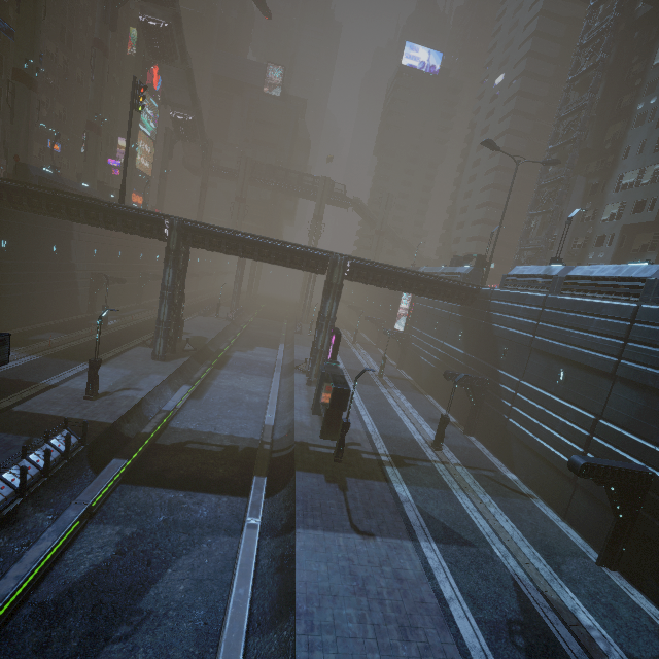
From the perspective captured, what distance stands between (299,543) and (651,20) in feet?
184

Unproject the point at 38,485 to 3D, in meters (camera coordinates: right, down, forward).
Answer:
(-11.21, 6.01, 12.70)

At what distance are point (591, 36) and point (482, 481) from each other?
51138 mm

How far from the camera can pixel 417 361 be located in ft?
131

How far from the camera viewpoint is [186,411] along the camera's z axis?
23.1 metres

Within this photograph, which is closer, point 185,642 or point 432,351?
point 185,642

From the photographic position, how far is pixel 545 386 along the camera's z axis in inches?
819

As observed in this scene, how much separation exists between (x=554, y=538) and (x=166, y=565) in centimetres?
1757

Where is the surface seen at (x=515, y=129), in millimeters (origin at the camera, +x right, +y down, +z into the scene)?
(31552, -34000, 55938)

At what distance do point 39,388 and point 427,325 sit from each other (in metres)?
35.4

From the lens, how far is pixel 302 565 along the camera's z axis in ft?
38.4

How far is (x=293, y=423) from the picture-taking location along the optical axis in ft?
74.3

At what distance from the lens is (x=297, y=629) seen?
9609 mm

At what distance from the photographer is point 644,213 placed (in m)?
30.8

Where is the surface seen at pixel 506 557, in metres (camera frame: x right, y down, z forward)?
(7.62, 9.84, 14.22)

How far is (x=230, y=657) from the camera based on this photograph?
351 inches

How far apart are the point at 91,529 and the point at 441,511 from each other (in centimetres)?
1522

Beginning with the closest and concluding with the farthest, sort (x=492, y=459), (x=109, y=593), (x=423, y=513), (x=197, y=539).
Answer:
(x=109, y=593) < (x=197, y=539) < (x=423, y=513) < (x=492, y=459)

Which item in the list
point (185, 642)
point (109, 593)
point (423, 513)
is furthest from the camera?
point (423, 513)

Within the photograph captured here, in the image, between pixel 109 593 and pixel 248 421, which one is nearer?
pixel 109 593

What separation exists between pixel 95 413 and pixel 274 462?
1041 centimetres

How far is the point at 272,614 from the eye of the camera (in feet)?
34.9

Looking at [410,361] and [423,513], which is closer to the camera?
[423,513]
